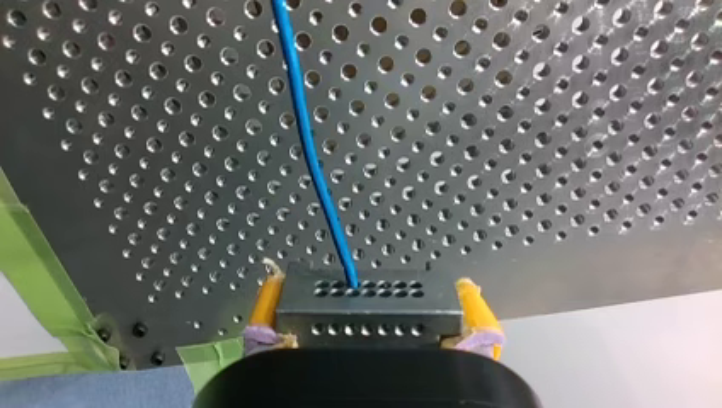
Quick one: depth of the perforated bench at pixel <552, 128>? No need to be exact. Tell me briefly.
It's 0.29 metres away.
What is the distance between the camera and the surface at <596, 96>? No need to be exact. Tell me briefly.
Approximately 0.28 metres.
Give the range difference of the surface at <160, 318> relative to the surface at <378, 204>. No need to be exact. Tell me briefly.
by 0.05 metres
The surface at <642, 152> vs the surface at <29, 260>: is the first one nearer the camera?
yep
